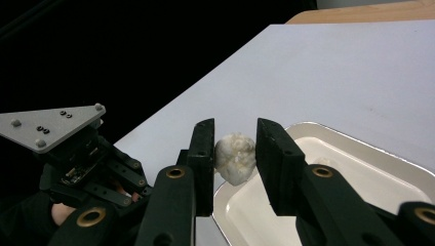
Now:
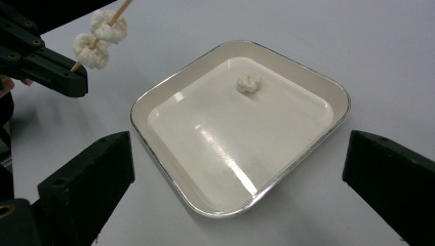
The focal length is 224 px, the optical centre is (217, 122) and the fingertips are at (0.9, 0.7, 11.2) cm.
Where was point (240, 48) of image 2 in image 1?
[306, 129]
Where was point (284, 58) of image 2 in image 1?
[354, 140]
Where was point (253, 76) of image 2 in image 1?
[323, 161]
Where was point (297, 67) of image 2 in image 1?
[372, 150]
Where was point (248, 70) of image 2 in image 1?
[318, 151]
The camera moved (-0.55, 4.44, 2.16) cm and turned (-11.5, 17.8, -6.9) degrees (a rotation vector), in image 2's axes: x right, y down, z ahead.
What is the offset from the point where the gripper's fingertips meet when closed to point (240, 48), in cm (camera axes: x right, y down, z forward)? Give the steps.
In image 1: (306, 129)
Lens distortion: small
Corrected for the turn = (306, 129) rotated by (11.5, -17.8, 6.9) degrees = (234, 91)
Shift in y = 91 - 48 = 43 px
Pixels from centre = 91 - 122 = -31 px
Depth = (focal length * move down - pixels from centre * move ahead) / shift = (224 * 4.44 - (-31) * 2.16) / 43 = (994.56 - (-66.96)) / 43 = 1061.52 / 43 = 24.7 cm
Right of the camera = (x - centre x) * depth / focal length = (240 - 217) * 24.7 / 224 = 2.5 cm
Down from the camera = (y - centre y) * depth / focal length = (48 - 122) * 24.7 / 224 = -8.2 cm
Offset = (right, down, depth) - fingertips = (2.5, -8.2, 24.7) - (0.9, 0.7, 11.2) = (1.6, -8.9, 13.5) cm
Between the fingers? no
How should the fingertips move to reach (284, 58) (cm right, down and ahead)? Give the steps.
In image 1: (354, 140)
Lens distortion: small
Corrected for the turn = (354, 140) rotated by (11.5, -17.8, 6.9) degrees = (271, 106)
Shift in y = 106 - 58 = 48 px
Pixels from centre = 106 - 122 = -16 px
Depth = (focal length * move down - pixels from centre * move ahead) / shift = (224 * 4.44 - (-16) * 2.16) / 48 = (994.56 - (-34.56)) / 48 = 1029.12 / 48 = 21.4 cm
Right of the camera = (x - centre x) * depth / focal length = (284 - 217) * 21.4 / 224 = 6.4 cm
Down from the camera = (y - centre y) * depth / focal length = (58 - 122) * 21.4 / 224 = -6.1 cm
Offset = (right, down, depth) - fingertips = (6.4, -6.1, 21.4) - (0.9, 0.7, 11.2) = (5.5, -6.8, 10.2) cm
Between the fingers? no
